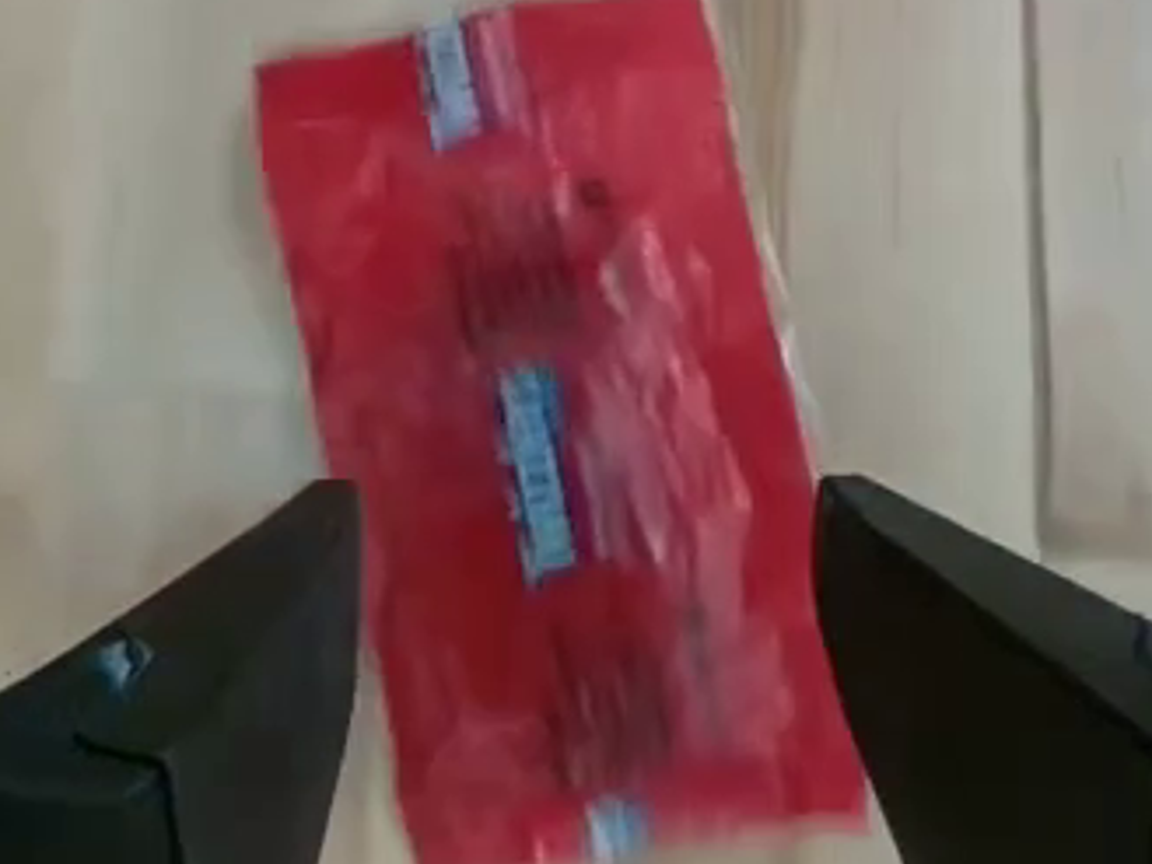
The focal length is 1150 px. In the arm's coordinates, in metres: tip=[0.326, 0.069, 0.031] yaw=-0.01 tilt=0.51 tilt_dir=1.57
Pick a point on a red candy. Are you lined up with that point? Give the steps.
Red candy: pixel (551, 425)
Going straight down, the gripper lands at: (597, 536)
Error right in the picture ≈ -0.005 m
Error up in the picture ≈ 0.014 m
Picture right, in the arm's axes = (cos(yaw), sin(yaw)) = (cos(-0.01), sin(-0.01)) = (1.000, -0.010)
Picture up, in the arm's axes = (-sin(yaw), cos(yaw)) = (0.010, 1.000)
Move = error right · picture right + error up · picture up = -0.005 · (1.000, -0.010) + 0.014 · (0.010, 1.000) = (-0.005, 0.014) m
Goal = tip + move = (0.326, 0.069) + (-0.005, 0.014) = (0.321, 0.083) m
Length of the move = √((-0.005)² + 0.014²) = 0.015 m
Lined up (within 0.02 m)? 0.015 < 0.02, so yes
